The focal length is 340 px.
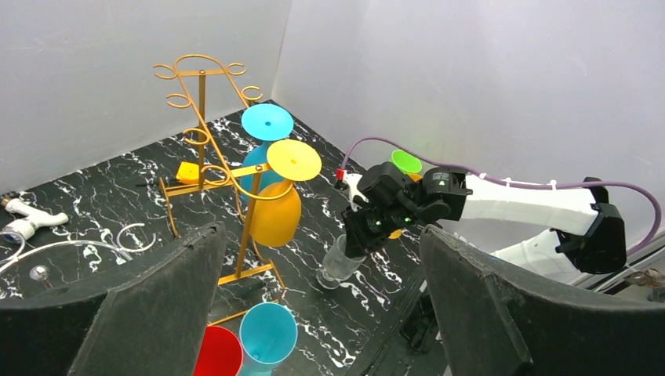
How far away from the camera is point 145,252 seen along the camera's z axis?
66.1 centimetres

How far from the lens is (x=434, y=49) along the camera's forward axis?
0.77 meters

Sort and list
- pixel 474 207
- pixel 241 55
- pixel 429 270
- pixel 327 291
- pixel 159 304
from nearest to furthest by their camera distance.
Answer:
pixel 159 304, pixel 429 270, pixel 474 207, pixel 327 291, pixel 241 55

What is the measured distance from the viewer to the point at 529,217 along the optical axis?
1.651ft

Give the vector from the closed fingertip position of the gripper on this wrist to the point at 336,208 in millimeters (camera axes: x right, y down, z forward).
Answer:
(28, 29, 754)

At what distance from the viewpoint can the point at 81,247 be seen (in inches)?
24.72

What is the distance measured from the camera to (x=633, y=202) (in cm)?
67.9

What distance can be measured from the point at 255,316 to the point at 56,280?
37.3cm

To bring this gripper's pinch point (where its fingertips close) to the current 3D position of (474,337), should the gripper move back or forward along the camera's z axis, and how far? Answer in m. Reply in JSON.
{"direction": "back", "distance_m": 0.053}

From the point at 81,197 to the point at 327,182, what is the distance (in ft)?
1.90

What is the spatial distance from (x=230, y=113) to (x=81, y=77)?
444mm

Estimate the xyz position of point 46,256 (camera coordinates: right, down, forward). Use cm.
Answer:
(-50.0, 11.7, 59.8)

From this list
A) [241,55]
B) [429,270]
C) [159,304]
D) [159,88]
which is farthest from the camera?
[241,55]

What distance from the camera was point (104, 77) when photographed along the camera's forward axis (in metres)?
0.66

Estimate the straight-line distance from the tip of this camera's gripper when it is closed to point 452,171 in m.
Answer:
0.44

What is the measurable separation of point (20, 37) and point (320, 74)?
667 mm

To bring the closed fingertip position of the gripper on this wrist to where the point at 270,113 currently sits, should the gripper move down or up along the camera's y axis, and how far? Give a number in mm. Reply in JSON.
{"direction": "up", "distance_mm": 135}

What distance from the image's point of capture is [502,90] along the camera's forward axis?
2.371ft

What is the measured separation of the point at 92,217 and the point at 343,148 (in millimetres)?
689

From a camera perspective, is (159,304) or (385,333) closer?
(159,304)

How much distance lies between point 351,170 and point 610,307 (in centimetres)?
99.2

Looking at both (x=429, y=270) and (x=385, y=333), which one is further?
(x=385, y=333)

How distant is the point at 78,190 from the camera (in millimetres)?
704

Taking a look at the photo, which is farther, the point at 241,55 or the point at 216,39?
the point at 241,55

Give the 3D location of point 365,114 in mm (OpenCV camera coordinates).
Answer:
(111, -218, 968)

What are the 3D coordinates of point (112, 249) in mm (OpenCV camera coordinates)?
(-410, 112, 643)

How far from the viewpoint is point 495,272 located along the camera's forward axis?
8.9 cm
